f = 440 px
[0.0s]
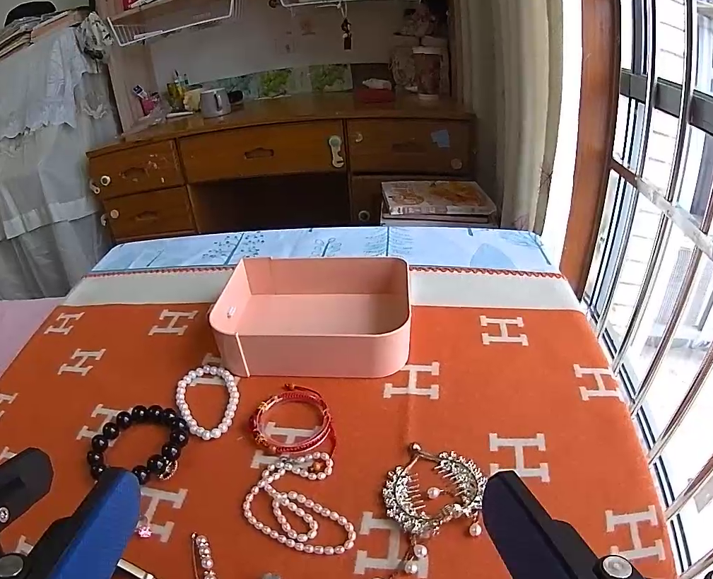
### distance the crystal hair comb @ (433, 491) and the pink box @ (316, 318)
22 cm

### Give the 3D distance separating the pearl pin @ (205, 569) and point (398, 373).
22 cm

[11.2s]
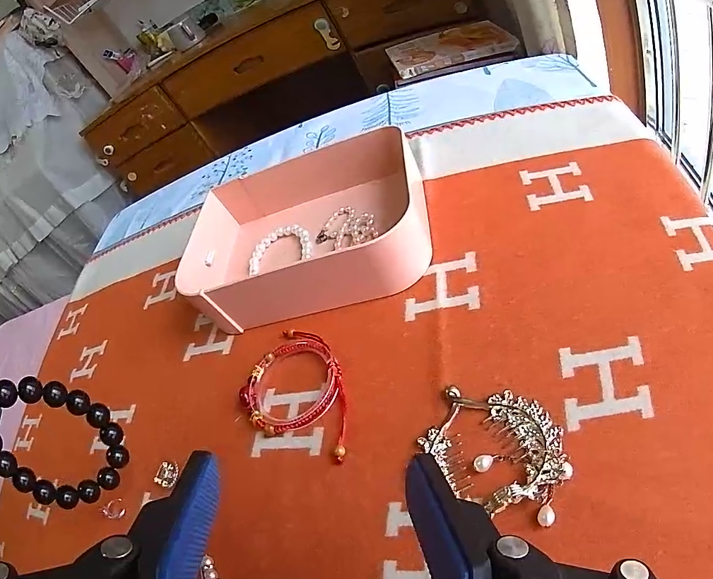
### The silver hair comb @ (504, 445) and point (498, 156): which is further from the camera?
point (498, 156)

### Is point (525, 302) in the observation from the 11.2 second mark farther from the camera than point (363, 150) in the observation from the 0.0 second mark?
no

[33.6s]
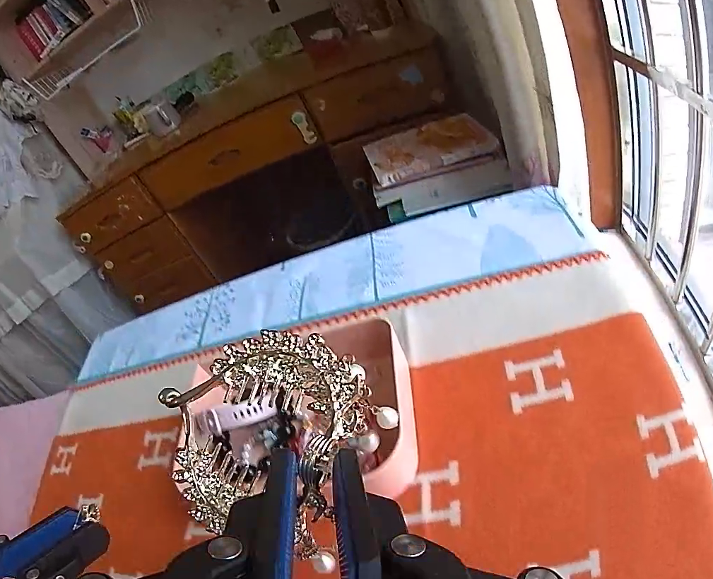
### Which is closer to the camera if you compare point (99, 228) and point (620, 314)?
point (620, 314)

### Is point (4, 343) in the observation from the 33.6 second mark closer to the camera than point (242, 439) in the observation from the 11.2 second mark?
no

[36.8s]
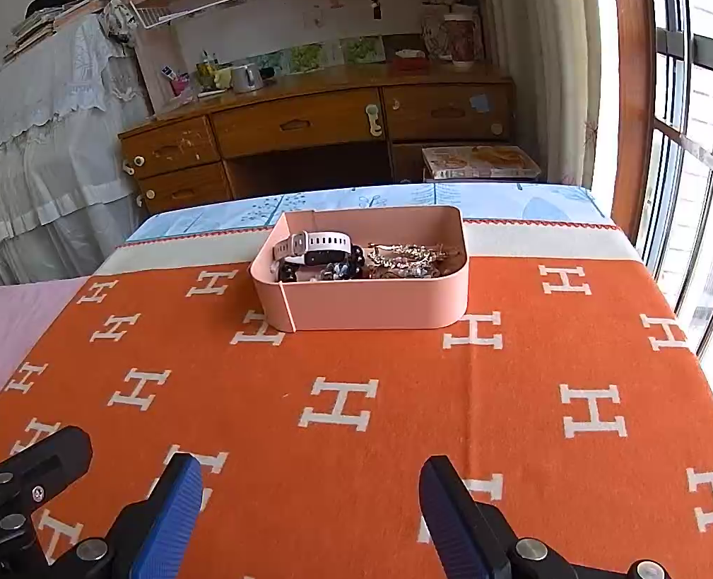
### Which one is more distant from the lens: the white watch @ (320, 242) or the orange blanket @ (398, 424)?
the white watch

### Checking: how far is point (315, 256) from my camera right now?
41 cm

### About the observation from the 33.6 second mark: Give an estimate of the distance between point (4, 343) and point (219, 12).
146 cm

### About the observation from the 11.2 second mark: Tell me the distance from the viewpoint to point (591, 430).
17 cm

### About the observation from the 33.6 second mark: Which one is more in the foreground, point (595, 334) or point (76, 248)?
point (595, 334)

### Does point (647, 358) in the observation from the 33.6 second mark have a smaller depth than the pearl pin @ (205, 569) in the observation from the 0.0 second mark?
no

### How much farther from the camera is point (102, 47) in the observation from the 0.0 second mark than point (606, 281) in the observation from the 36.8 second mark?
79 cm

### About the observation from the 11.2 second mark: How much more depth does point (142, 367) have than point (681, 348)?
15 cm

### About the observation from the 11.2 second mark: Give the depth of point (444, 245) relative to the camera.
28 cm

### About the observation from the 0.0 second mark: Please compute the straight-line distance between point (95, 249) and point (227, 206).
51 cm

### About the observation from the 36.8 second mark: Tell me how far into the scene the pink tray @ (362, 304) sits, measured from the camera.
33 cm

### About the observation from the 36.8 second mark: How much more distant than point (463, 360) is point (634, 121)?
42 cm

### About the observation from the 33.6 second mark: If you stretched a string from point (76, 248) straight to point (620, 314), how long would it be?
150 cm

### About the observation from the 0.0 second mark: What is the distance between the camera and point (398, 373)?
36 cm

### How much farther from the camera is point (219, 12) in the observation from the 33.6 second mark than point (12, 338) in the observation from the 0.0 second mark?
56 cm

